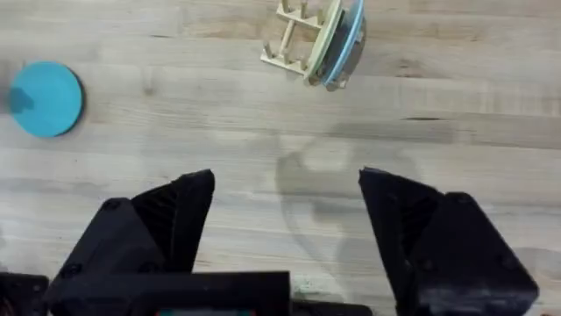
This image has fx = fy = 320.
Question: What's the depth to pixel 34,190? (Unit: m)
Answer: 0.498 m

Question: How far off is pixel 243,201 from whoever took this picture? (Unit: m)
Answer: 0.478 m

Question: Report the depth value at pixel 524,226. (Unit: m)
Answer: 0.453 m

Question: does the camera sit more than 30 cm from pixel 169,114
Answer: yes

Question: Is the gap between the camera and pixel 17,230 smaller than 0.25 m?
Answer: no

